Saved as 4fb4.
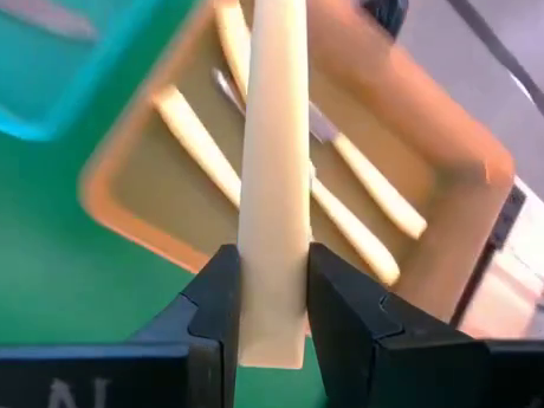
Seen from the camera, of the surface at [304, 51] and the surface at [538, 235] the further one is the surface at [538, 235].
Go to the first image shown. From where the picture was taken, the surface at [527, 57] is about 169 cm away.
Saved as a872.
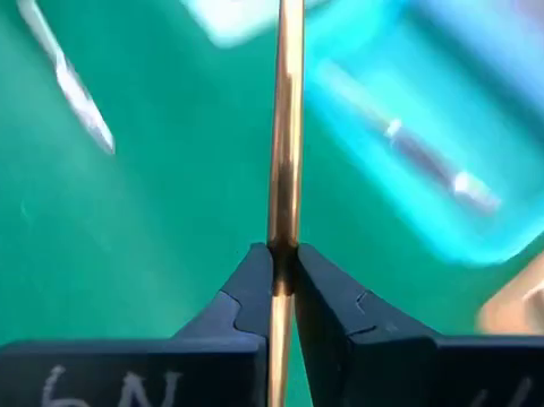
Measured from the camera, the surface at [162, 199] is 34 cm away.
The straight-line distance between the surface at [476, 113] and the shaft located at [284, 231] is 35 cm.
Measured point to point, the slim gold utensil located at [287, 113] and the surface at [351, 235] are 24 cm apart.
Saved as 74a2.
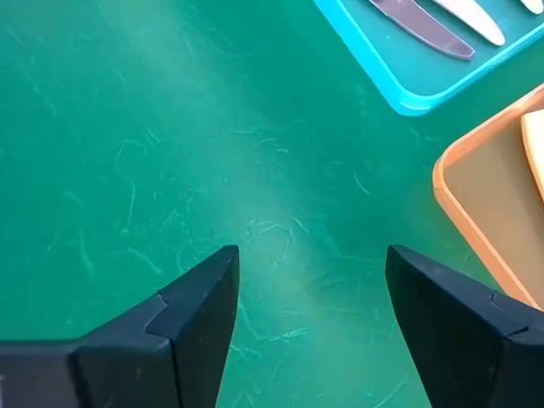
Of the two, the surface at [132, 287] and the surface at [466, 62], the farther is the surface at [132, 287].
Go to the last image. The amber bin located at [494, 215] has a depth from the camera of 25 cm.
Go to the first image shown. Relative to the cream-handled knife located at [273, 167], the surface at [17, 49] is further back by 11 cm.
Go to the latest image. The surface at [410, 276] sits 9 cm from the camera.
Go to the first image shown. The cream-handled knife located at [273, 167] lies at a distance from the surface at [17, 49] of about 21 cm.
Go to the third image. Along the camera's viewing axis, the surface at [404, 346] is 25 cm out.
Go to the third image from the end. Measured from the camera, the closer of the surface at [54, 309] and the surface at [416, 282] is the surface at [54, 309].
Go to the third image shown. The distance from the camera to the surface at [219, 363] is 8 cm.
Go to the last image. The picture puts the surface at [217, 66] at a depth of 30 cm.
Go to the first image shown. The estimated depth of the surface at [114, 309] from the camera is 25 cm.
